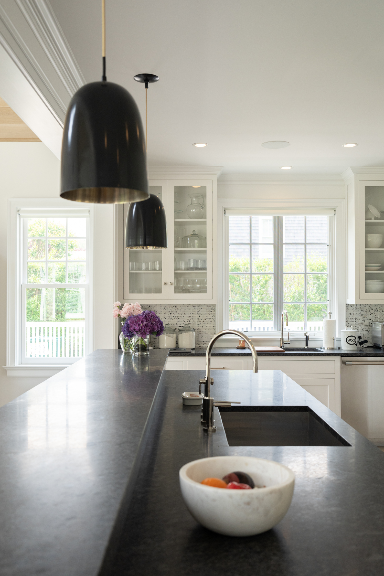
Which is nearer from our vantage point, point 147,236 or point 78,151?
point 78,151

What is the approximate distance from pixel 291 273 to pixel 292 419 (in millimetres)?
2842

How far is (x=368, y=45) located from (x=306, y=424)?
190 cm

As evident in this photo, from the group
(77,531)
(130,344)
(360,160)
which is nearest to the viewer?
(77,531)

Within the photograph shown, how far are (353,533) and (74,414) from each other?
86 centimetres

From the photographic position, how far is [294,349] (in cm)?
454

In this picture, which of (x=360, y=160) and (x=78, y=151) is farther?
(x=360, y=160)

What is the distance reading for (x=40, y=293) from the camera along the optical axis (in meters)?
4.30

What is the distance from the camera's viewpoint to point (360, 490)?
1264mm

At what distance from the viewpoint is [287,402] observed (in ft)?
7.38

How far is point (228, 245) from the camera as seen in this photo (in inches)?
189

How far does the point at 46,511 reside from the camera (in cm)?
81

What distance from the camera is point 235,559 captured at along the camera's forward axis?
0.92 meters

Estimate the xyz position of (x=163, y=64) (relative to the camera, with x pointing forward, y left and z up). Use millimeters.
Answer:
(2363, 151, 1192)

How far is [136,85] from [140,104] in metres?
0.27

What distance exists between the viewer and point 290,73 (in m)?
2.46

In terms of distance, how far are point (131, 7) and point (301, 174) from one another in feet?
10.2

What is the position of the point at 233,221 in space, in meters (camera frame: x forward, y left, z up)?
(4.82, -0.45, 0.72)

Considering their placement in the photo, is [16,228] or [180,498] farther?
[16,228]

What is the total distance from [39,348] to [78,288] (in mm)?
686

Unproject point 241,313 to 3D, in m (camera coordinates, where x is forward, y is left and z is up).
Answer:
(4.83, -0.54, -0.28)

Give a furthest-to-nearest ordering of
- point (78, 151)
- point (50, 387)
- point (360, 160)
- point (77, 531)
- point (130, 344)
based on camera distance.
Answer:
1. point (360, 160)
2. point (130, 344)
3. point (50, 387)
4. point (78, 151)
5. point (77, 531)

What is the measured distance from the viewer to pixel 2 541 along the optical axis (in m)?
0.71
